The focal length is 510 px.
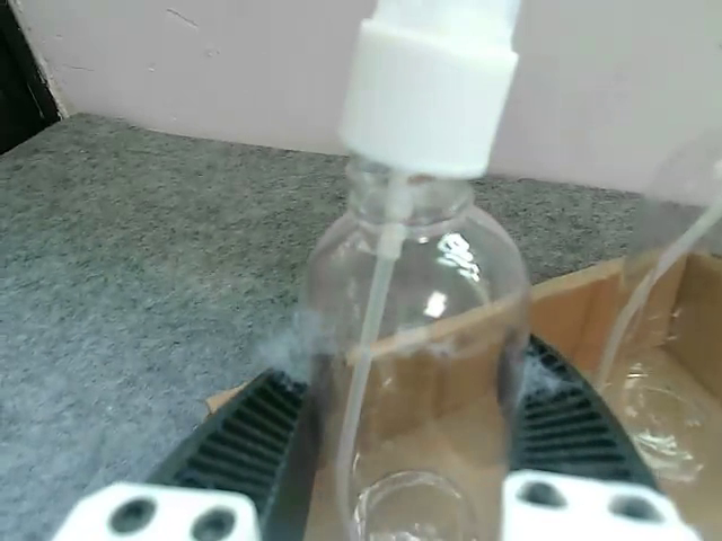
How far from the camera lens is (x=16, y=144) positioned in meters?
0.389

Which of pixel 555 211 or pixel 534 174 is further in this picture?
pixel 534 174

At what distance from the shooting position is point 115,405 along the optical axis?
0.185 meters

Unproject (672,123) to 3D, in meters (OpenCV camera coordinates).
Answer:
(0.139, -0.065, 0.227)

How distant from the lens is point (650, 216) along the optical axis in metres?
0.236

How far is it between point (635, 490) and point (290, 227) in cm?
20.4

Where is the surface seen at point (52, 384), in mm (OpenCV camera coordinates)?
(-117, 44, 195)

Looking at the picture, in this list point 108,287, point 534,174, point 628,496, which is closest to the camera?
point 628,496

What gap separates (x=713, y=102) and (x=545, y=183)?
0.254 ft

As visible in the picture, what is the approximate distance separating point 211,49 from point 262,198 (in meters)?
0.100

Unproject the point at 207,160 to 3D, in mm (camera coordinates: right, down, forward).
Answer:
(-96, -68, 321)

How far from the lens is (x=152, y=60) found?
326mm

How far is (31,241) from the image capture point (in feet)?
0.888

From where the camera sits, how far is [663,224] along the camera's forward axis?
0.758 ft

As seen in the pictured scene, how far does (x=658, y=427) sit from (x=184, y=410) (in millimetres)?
154

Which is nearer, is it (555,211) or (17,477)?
(17,477)

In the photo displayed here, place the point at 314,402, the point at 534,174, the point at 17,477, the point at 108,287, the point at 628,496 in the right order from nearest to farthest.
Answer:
the point at 628,496, the point at 314,402, the point at 17,477, the point at 108,287, the point at 534,174

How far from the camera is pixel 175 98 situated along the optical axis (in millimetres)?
339

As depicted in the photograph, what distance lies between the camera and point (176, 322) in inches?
8.42

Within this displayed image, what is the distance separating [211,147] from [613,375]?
0.271m

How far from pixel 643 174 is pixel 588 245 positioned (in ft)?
0.179

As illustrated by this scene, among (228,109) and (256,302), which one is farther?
(228,109)

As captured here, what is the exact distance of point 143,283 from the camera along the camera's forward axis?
9.28 inches
